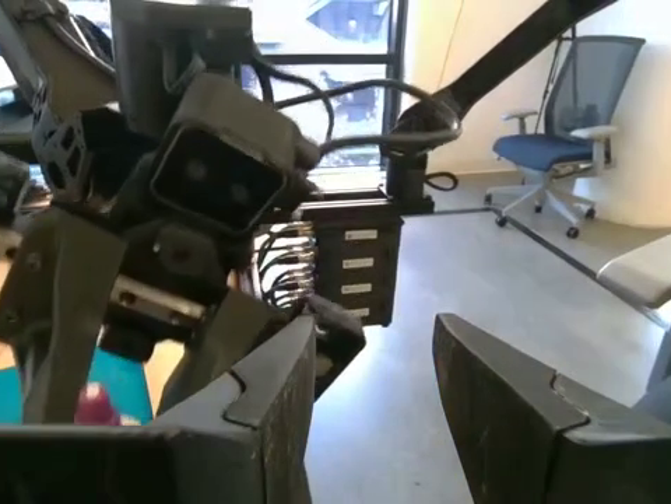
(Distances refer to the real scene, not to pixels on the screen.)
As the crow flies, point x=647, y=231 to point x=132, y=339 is 3.282 m.
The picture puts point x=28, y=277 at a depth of 0.159 m.
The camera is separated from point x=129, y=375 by 0.286 m.
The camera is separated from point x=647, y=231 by 2.784 m.
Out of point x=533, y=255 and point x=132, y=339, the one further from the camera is point x=533, y=255.
